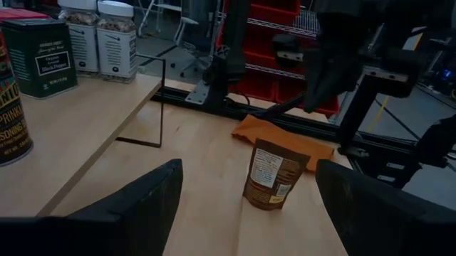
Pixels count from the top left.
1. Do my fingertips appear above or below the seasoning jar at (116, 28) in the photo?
The fingertips appear below the seasoning jar at (116, 28) in the photo.
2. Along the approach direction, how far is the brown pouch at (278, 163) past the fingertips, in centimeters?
Approx. 20.4cm.
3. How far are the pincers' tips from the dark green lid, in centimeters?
Estimated at 28.9cm.
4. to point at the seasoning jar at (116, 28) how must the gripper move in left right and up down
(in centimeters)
Roughly 16.5cm left and 7.9cm up.
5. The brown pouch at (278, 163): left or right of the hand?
Pretty sure it's right.
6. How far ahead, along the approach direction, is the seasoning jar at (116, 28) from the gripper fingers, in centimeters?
Estimated 24.4cm.
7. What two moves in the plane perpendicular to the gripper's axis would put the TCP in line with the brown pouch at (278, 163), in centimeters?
Move 6.0cm right and 10.6cm down.
